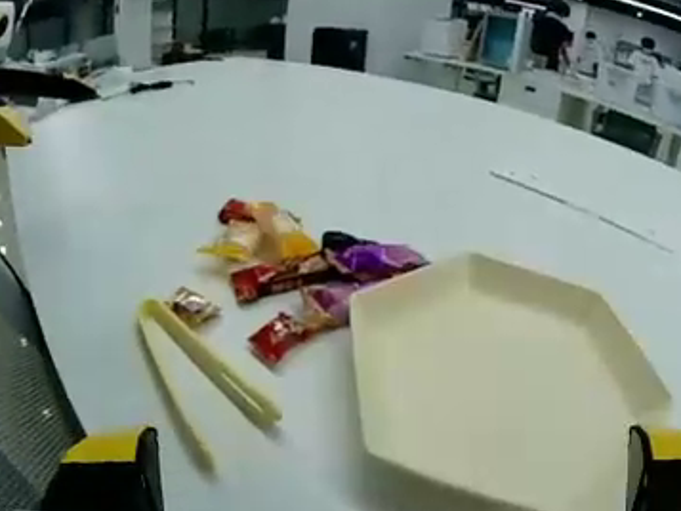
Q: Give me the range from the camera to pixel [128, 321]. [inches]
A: roughly 10.8 inches
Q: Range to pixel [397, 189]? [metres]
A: roughly 0.489 metres
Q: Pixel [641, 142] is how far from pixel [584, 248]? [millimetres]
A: roughly 3012 millimetres
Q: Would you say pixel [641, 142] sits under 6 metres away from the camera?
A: yes
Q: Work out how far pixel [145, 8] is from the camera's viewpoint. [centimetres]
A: roughly 472.1 centimetres
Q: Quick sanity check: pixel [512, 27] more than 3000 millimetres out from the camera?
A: no
